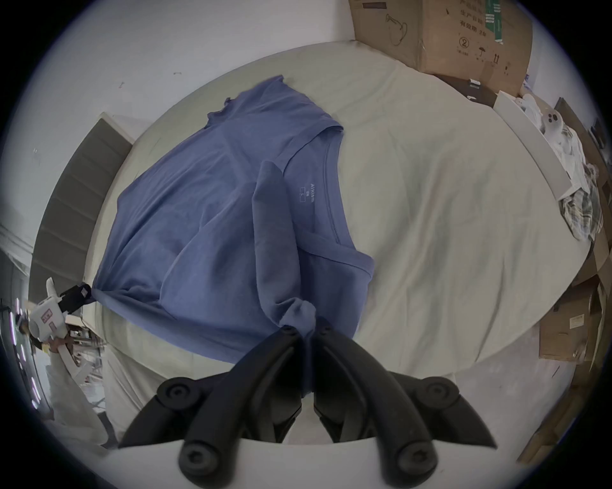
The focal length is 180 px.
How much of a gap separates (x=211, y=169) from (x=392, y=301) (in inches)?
12.11

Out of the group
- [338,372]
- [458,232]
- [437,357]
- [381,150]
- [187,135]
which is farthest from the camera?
[187,135]

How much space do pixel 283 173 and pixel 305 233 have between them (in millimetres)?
86

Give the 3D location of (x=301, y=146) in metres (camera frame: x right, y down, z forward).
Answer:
(-0.006, -0.132, 0.218)

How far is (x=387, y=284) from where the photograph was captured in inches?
5.96

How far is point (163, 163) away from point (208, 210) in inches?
10.68

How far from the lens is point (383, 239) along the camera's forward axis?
16.5 cm

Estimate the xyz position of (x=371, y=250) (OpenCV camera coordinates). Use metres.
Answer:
(0.062, 0.005, 0.165)

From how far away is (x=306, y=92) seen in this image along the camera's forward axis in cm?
28.8

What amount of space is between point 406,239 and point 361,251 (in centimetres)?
4.7

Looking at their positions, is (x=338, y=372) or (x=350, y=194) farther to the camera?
(x=350, y=194)

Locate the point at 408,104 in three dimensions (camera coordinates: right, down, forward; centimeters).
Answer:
(18.2, -24.9, 22.1)

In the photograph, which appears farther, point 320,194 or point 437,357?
point 320,194

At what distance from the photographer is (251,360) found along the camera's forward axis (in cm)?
6.4

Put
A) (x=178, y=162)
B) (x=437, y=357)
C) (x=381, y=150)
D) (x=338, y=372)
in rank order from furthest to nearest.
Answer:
(x=178, y=162) > (x=381, y=150) > (x=437, y=357) > (x=338, y=372)

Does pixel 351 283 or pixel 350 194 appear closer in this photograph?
pixel 351 283

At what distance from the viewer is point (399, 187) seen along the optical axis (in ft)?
0.586

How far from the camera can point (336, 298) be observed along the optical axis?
154 millimetres

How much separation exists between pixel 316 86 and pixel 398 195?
1.045ft

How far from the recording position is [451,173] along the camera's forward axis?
0.168m

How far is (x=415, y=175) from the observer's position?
0.178 meters

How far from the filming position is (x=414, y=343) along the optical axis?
0.128 meters

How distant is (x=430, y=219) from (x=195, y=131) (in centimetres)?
52.8
